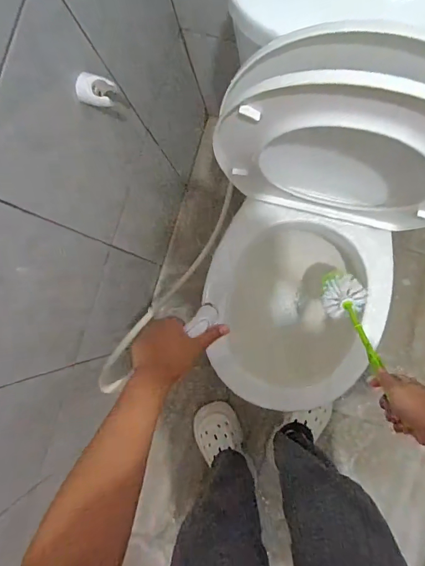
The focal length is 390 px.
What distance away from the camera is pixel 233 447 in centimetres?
106.5

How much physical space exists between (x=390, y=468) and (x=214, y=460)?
499 mm

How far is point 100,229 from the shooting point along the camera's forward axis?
0.74 metres

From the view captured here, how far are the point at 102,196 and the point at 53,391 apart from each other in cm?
36.4

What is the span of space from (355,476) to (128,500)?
0.93 metres

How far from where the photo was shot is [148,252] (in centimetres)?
97.0

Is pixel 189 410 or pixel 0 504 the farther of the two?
pixel 189 410

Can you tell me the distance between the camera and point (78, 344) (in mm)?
784

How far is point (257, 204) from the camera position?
2.504 feet

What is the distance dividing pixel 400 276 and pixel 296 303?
348 mm

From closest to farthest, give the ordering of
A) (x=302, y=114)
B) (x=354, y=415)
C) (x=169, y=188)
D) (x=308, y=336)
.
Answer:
(x=302, y=114)
(x=308, y=336)
(x=169, y=188)
(x=354, y=415)

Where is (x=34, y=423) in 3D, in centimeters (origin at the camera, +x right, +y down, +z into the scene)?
(-30.8, 24.4, 69.9)

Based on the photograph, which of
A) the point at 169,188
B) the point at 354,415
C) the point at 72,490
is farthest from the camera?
the point at 354,415

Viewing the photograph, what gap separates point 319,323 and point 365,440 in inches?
17.82

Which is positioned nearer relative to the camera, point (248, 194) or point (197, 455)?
point (248, 194)

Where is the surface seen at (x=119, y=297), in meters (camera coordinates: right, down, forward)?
(-0.209, 0.031, 0.905)

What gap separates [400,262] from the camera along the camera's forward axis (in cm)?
110.1

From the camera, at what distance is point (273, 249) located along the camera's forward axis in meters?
0.90

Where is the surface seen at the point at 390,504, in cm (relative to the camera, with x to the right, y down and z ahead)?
(49.9, 61.9, 108.0)

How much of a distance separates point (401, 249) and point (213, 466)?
2.581ft

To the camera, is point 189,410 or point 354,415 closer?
point 354,415

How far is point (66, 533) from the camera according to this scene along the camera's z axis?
1.032 feet

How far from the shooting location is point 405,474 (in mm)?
1077
